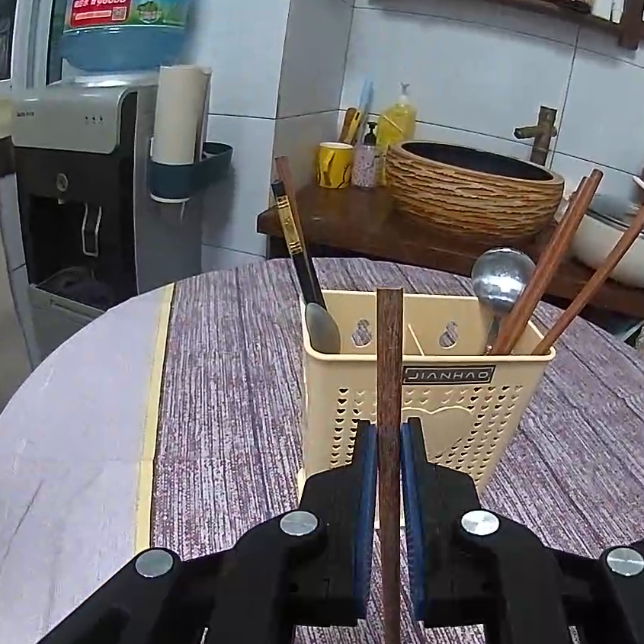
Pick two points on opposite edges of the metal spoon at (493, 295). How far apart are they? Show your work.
Actual size ≈ 3.1 cm
Opposite edges: (471, 283), (512, 306)
Size in pixels = √((512 − 471)² + (306 − 283)²) = 47 px
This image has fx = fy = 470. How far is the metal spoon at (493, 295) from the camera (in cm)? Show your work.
Depth = focal length × actual size / size in pixels = 470 × 3.1 / 47 = 31.0 cm
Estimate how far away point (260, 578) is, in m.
0.061
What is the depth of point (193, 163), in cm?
71.5
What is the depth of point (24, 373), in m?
0.835
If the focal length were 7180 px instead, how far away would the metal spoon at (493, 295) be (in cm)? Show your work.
Depth = focal length × actual size / size in pixels = 7180 × 3.1 / 47 = 473.6 cm
